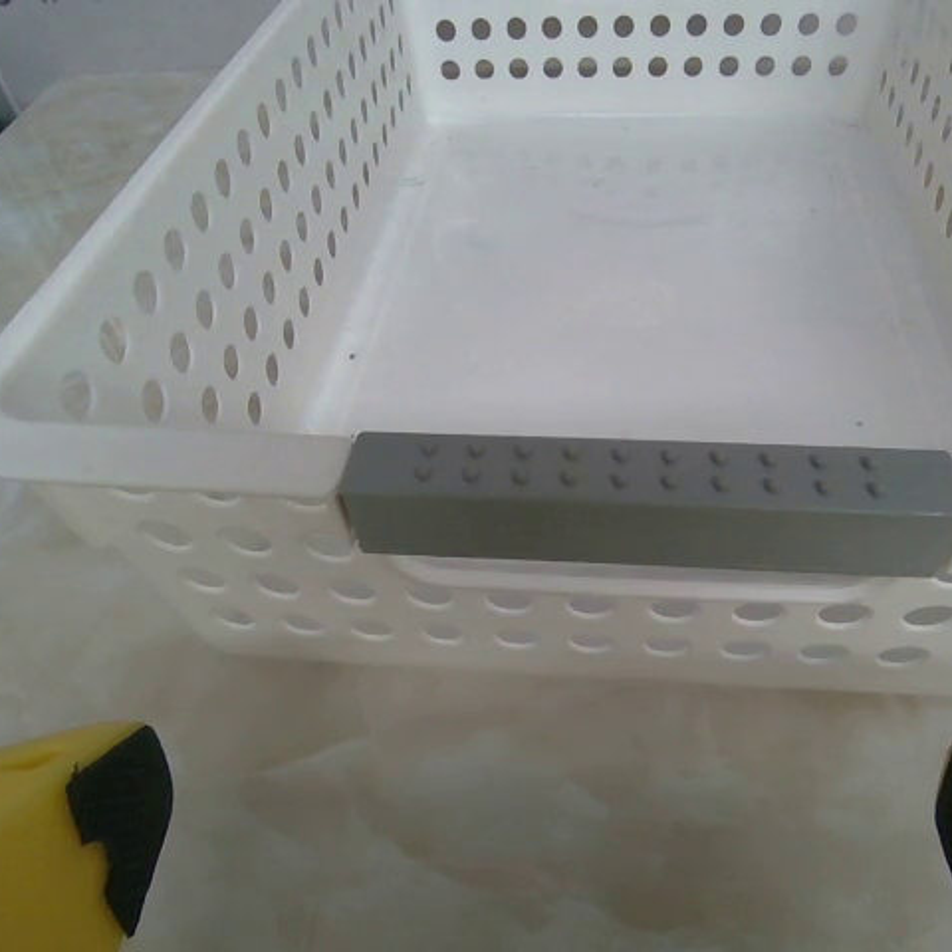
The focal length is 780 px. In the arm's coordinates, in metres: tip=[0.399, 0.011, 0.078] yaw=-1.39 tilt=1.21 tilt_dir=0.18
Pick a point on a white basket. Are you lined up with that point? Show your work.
White basket: pixel (161, 457)
Spot straight below the gripper: (555, 913)
Offset right in the picture ≈ -0.055 m
Offset up in the picture ≈ 0.039 m
Picture right, in the arm's axes = (cos(yaw), sin(yaw)) = (cos(-1.39), sin(-1.39)) = (0.180, -0.984)
Picture up, in the arm's axes = (-sin(yaw), cos(yaw)) = (0.984, 0.180)
Move = offset right × picture right + offset up × picture up = -0.055 × (0.180, -0.984) + 0.039 × (0.984, 0.180) = (0.028, 0.061) m
Goal = tip + move = (0.399, 0.011) + (0.028, 0.061) = (0.427, 0.072) m
Length of the move = √(0.028² + 0.061²) = 0.067 m
Lined up (within 0.02 m)? 0.067 ≥ 0.02, so no
